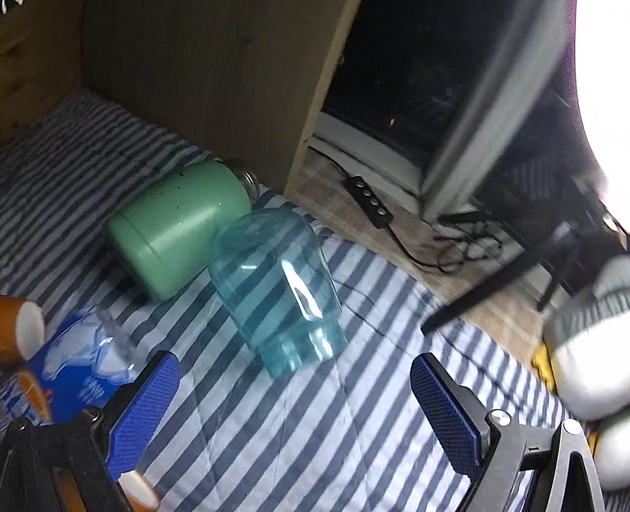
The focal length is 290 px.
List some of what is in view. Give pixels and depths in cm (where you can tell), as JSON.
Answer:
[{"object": "green cup", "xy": [179, 232], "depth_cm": 17.8}, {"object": "clear blue cup", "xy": [278, 284]}]

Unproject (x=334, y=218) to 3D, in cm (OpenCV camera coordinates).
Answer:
(2.1, -4.0, 30.8)

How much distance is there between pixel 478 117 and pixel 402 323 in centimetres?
21.2

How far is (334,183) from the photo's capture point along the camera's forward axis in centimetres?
33.6

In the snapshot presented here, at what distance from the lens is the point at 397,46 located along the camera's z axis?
0.266 m

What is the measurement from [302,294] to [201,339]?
0.303 ft

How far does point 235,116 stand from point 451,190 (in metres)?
0.243

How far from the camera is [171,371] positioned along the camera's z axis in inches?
3.92

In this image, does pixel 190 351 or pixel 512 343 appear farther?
pixel 512 343

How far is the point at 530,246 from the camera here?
195 millimetres

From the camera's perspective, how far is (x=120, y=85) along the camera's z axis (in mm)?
325

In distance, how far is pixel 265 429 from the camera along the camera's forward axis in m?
0.176

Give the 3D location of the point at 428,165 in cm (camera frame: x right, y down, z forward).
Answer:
(14.4, -11.5, 33.9)

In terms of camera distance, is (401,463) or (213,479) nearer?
(213,479)

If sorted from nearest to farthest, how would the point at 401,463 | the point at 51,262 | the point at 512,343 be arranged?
the point at 401,463
the point at 51,262
the point at 512,343

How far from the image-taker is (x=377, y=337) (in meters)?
0.230

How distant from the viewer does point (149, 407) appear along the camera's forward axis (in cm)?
7.9

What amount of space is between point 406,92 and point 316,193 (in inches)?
6.78
